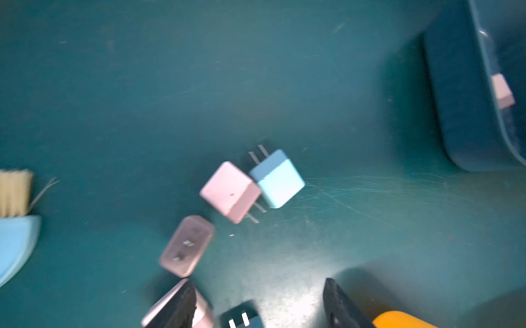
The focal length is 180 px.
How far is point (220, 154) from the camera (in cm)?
19.7
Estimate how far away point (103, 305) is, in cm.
16.3
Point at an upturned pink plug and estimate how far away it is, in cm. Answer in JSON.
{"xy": [186, 245], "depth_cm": 14.5}
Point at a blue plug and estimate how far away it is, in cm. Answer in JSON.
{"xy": [277, 179], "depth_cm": 18.0}
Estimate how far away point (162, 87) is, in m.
0.195
